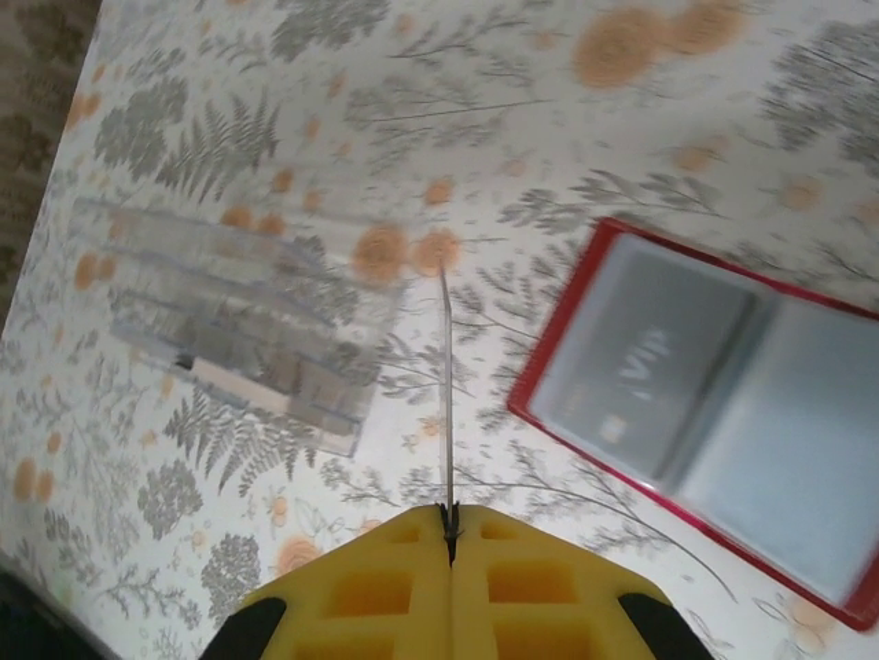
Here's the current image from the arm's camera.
Input: How much length does the dark grey credit card have in millimeters?
Output: 94 mm.
Input: depth from camera for the dark grey credit card
(Unit: millimeters)
Output: 230 mm.
Input: What's the actual width across the dark grey credit card in millimeters?
Output: 63 mm.
